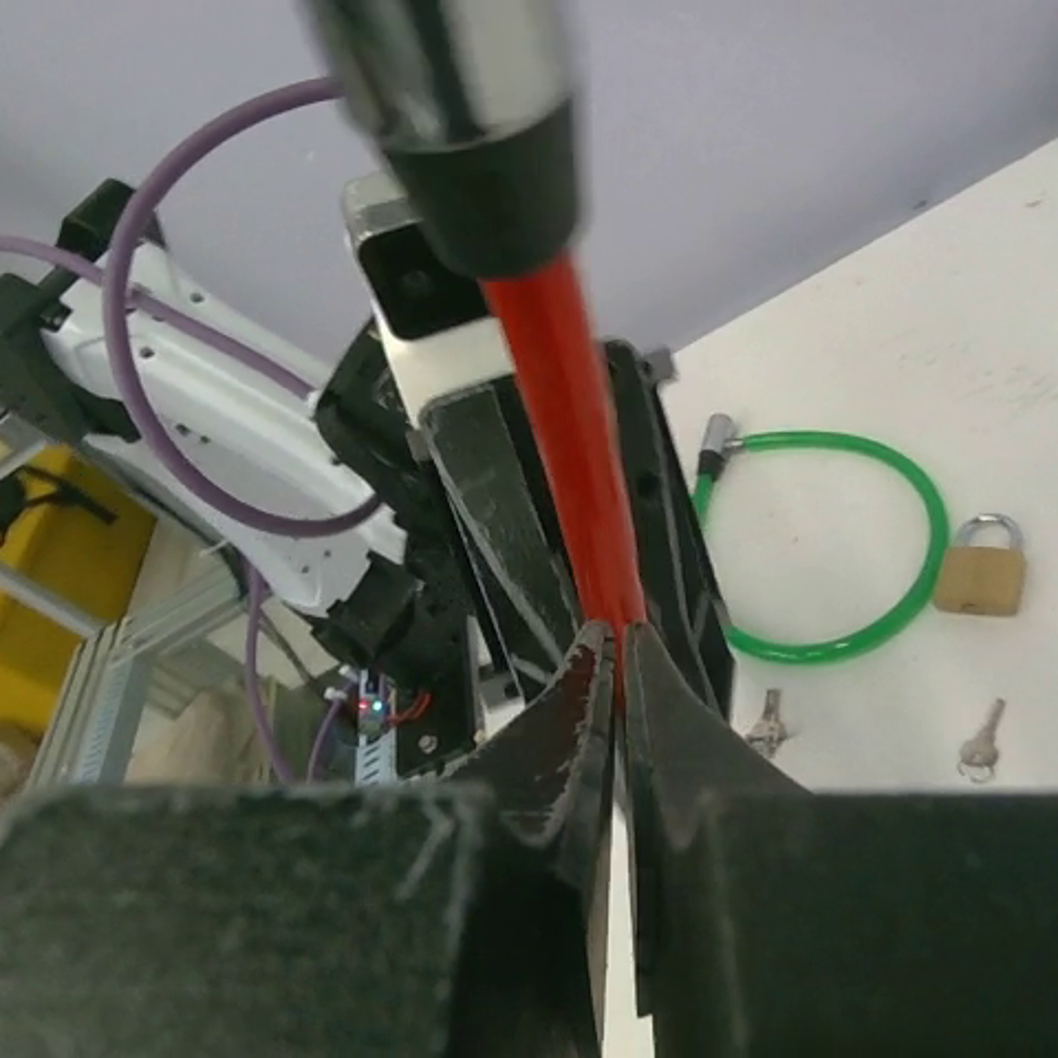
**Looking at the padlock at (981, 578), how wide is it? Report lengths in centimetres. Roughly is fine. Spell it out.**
five centimetres

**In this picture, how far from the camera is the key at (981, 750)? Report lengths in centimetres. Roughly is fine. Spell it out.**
forty-seven centimetres

